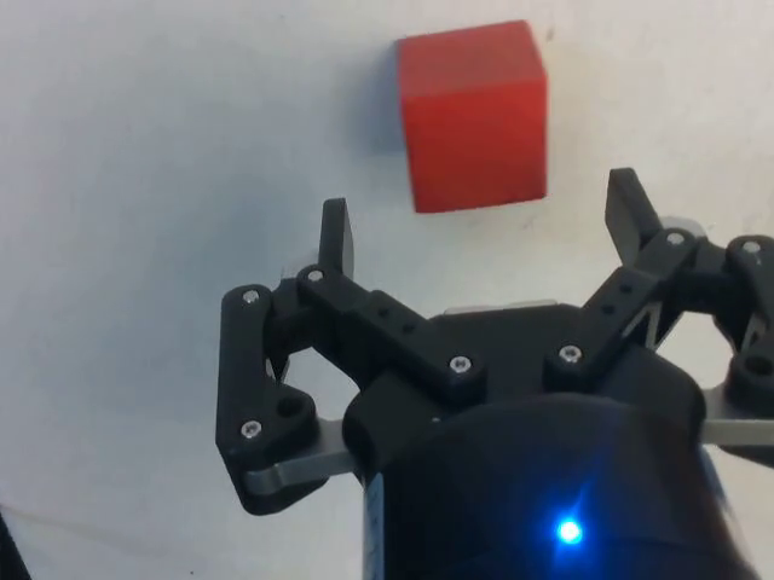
Q: Looking at the cube at pixel x=474, y=83, how wide is it? Measure in centimetres.
A: It measures about 4.8 cm.
Q: depth of the cube at pixel x=474, y=83
Measure in centimetres.
A: It's roughly 24.6 cm from the lens.
